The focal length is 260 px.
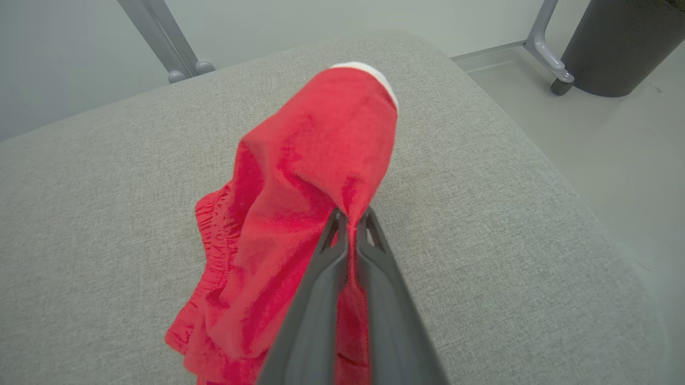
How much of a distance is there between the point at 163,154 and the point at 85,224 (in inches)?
3.57

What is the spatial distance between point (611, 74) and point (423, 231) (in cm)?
93.8

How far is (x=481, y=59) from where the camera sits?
2.756 ft

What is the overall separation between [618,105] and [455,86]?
841 mm

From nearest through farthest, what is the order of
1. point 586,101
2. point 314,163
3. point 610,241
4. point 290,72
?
point 314,163, point 610,241, point 290,72, point 586,101

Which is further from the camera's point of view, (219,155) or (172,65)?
(172,65)

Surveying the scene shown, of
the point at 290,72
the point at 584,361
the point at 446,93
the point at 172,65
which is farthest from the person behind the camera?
the point at 172,65

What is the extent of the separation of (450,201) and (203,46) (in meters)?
0.634

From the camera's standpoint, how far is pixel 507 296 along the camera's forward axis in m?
0.179

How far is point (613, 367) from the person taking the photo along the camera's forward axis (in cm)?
15.6

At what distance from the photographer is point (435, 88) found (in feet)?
0.984

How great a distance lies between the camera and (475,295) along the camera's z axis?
0.592 ft

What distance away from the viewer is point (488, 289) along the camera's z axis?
0.182 metres

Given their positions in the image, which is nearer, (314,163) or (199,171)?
(314,163)

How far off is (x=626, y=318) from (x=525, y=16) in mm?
892

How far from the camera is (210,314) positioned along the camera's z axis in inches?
5.54

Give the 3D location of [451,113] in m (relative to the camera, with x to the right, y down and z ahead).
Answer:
(0.116, -0.082, 0.274)

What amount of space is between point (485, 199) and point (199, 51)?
66.0cm

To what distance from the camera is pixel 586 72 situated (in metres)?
0.745

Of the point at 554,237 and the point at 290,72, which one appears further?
the point at 290,72

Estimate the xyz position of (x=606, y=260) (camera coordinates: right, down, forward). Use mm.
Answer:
(200, 51, 190)

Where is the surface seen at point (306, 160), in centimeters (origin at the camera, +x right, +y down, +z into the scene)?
(-1.4, -1.3, 10.8)

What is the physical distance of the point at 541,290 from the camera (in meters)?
0.179
